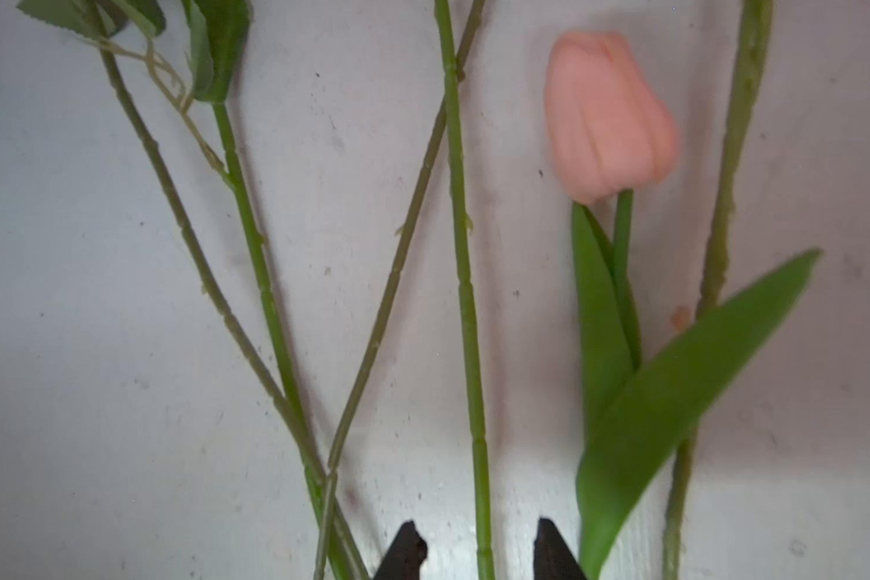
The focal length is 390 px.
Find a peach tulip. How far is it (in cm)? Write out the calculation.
Pixel: (611, 125)
Edge pixels: (578, 31), (628, 187)
Span in the image = sqrt((628 - 578)^2 + (187 - 31)^2) = 164 px
Real span ≈ 4.5 cm
Distance = focal length * real span / span in the image = 390 * 4.5 / 164 = 10.7 cm
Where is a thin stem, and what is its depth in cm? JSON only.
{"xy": [486, 566], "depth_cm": 14.6}
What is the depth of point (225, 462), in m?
0.17
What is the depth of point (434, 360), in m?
0.15
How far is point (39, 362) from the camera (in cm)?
19.2
